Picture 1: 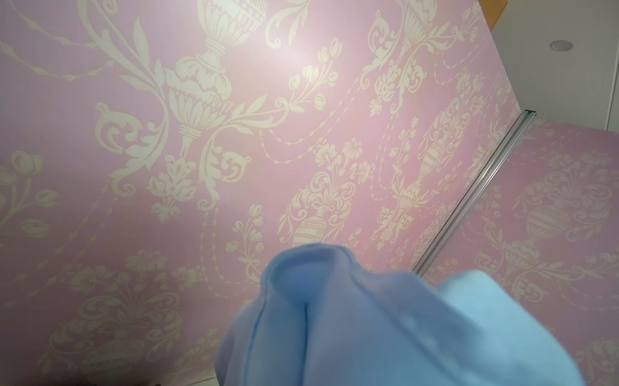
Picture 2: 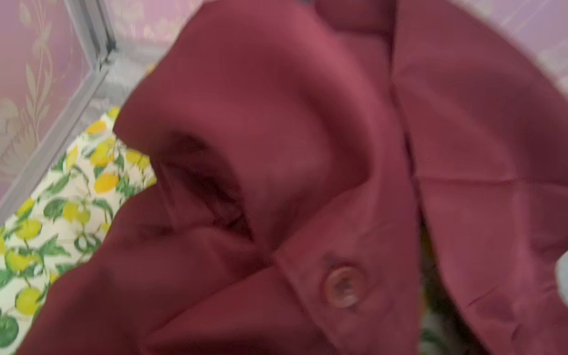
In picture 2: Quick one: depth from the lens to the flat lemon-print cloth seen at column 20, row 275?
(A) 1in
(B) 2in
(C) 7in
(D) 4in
C
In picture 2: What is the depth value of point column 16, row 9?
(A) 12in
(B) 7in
A
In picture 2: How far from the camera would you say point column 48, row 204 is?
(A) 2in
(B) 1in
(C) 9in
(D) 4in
C
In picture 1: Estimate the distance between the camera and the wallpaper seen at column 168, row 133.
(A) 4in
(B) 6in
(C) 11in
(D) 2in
C
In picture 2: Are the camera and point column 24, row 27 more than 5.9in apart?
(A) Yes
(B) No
A
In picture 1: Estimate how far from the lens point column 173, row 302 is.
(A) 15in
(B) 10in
A
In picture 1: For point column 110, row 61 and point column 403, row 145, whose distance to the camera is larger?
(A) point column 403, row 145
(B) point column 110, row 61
A
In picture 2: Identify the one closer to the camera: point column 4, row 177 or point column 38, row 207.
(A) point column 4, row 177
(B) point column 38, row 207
B
